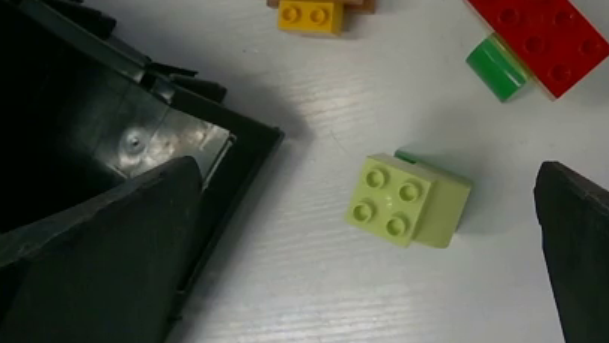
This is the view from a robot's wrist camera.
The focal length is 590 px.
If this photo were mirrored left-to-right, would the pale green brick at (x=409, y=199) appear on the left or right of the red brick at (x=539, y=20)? Right
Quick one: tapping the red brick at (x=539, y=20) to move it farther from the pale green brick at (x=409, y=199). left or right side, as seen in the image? Left
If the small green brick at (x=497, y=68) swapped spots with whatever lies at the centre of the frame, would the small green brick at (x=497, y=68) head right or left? Left
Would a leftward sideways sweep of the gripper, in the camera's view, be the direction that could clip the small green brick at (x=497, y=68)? No
